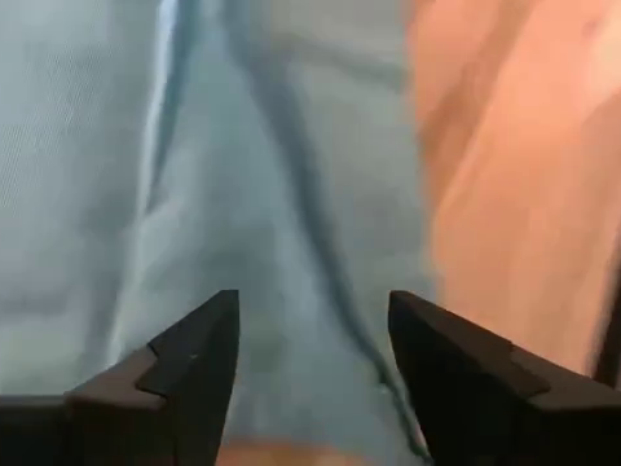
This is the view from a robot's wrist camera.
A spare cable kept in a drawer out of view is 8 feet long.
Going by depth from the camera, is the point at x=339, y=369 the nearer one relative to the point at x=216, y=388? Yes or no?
no
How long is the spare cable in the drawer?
The spare cable is 8 feet long.
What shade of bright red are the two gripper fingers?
They're black, not red.
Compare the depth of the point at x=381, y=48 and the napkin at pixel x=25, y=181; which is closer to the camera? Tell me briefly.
Going with the napkin at pixel x=25, y=181.
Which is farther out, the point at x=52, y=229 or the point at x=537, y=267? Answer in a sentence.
It's the point at x=537, y=267.
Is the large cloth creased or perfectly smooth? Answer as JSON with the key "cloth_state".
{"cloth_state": "creased"}
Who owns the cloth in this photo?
Can't tell from the photo.
